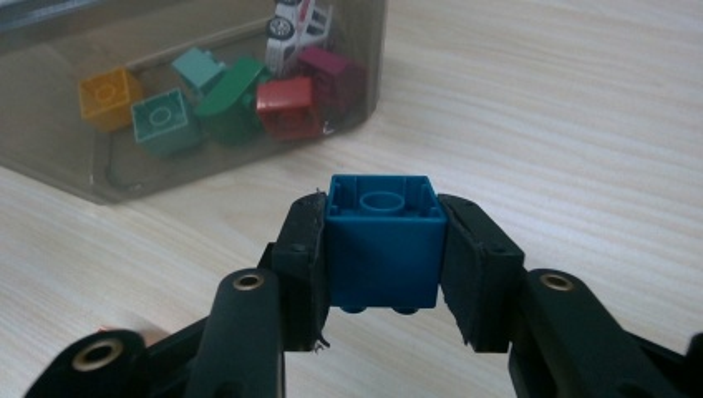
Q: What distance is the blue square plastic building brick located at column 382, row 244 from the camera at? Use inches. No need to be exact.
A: Looks like 3 in.
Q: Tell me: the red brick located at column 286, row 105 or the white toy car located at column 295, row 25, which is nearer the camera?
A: The white toy car is closer to the camera.
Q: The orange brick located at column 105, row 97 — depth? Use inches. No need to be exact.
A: It's 6 in away.
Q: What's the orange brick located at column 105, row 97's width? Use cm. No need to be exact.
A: I'd say 3 cm.
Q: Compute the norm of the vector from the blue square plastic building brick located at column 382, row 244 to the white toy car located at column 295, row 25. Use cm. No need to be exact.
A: About 11 cm, straight-line.
